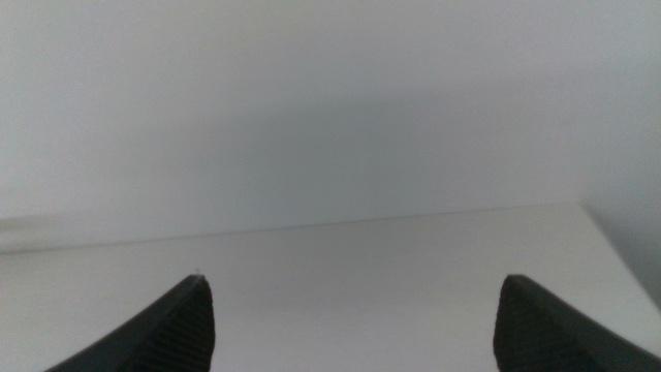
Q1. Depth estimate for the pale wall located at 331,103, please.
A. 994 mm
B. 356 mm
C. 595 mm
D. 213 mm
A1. C

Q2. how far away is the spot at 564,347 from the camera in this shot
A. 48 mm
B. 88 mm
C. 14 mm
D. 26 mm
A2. B

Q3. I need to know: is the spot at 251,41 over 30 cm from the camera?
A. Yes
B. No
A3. A

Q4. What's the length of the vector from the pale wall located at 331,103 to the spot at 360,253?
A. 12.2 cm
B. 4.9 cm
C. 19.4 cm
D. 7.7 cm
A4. C

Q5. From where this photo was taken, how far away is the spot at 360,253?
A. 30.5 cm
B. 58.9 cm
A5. B

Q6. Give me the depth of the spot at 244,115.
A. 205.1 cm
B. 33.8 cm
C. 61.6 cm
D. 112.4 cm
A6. C

